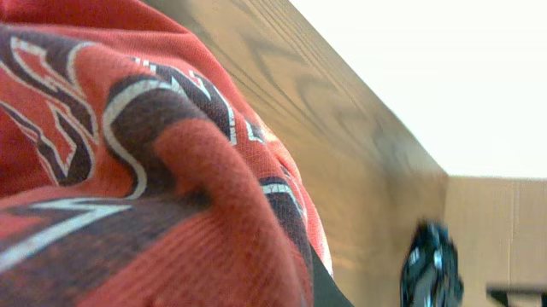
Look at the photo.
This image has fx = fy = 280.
Camera-to-point at (x=256, y=63) range? Report lengths in inches.

~13.6 in.

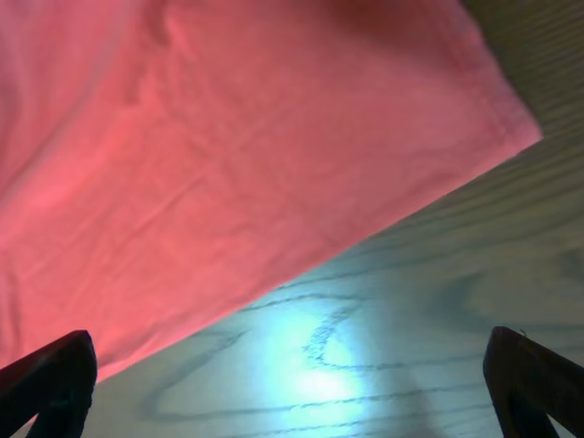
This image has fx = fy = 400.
Camera-to-point at (x=173, y=129) range? Report lengths in inches.

~10.3 in.

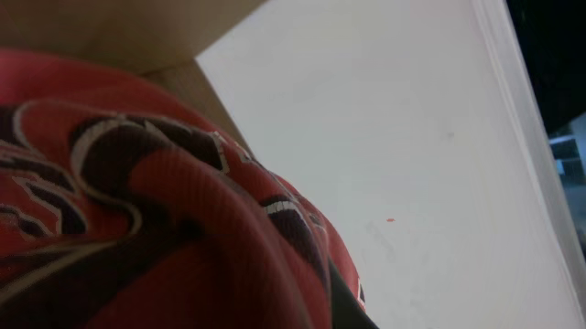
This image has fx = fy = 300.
Camera-to-point at (x=541, y=119) range? Report lengths in inches.

~13.5 in.

